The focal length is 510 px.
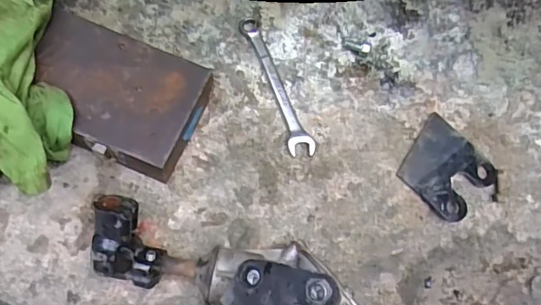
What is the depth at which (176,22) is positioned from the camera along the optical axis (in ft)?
1.864

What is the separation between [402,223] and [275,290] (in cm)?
17.9

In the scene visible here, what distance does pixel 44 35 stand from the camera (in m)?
0.494

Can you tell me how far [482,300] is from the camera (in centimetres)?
52.5

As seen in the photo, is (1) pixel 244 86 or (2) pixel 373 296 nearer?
(2) pixel 373 296

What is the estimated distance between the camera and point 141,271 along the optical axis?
436 mm

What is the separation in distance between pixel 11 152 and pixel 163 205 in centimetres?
14.4

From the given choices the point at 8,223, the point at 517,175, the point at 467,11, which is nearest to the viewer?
the point at 8,223

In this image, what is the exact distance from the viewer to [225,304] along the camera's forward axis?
0.404m

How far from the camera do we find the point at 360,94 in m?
0.557

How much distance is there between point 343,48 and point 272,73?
88mm

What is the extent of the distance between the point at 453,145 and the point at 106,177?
14.10 inches

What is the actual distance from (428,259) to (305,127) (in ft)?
0.611

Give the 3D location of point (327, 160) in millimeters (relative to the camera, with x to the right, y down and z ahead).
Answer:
(59, 8, 526)

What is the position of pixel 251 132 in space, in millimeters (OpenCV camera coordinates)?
(-20, -21, 533)

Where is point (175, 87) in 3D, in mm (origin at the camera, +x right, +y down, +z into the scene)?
(-89, -61, 479)

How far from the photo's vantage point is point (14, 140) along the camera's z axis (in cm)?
40.4

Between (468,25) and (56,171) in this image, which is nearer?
(56,171)

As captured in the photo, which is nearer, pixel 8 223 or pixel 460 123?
pixel 8 223

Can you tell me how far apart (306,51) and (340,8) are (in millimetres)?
69

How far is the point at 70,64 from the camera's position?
490mm

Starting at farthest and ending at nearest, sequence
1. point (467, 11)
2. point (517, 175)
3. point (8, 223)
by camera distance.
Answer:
point (467, 11) → point (517, 175) → point (8, 223)

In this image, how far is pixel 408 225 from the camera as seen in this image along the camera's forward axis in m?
0.515
